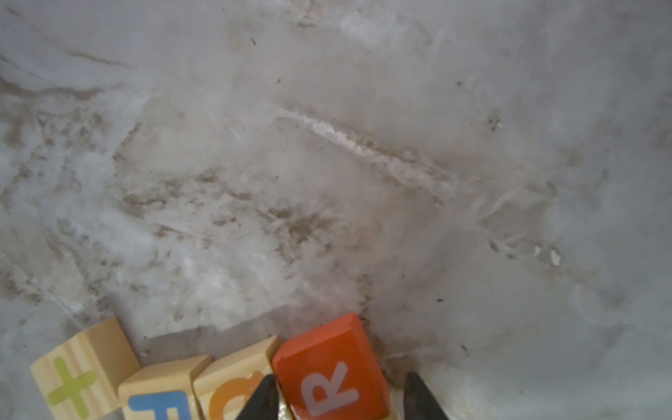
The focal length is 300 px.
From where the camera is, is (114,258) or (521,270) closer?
(521,270)

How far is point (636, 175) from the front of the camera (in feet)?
0.30

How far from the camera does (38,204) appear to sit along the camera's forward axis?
12.8cm

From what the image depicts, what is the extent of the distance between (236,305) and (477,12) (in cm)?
12.9

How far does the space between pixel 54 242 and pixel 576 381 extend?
0.21 meters

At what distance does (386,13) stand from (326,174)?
5.5 cm

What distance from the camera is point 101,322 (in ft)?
0.37

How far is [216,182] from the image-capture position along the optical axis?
4.52 inches

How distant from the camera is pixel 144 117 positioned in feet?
0.39

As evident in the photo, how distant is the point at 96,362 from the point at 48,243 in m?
0.06

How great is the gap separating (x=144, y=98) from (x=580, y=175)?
0.521 feet

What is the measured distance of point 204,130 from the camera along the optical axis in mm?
115

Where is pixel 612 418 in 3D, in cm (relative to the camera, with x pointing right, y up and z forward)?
(9.3, -6.5, 9.5)

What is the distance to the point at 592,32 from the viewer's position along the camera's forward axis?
94 mm

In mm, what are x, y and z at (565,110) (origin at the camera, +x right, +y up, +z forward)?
(74, 30, 96)

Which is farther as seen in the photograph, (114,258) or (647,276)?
(114,258)

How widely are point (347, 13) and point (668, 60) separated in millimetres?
102

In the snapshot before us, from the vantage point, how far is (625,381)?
0.308 feet

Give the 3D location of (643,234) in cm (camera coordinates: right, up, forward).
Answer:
(9.8, -0.7, 9.2)

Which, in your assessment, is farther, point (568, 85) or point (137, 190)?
point (137, 190)

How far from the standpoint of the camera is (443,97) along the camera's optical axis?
0.10m
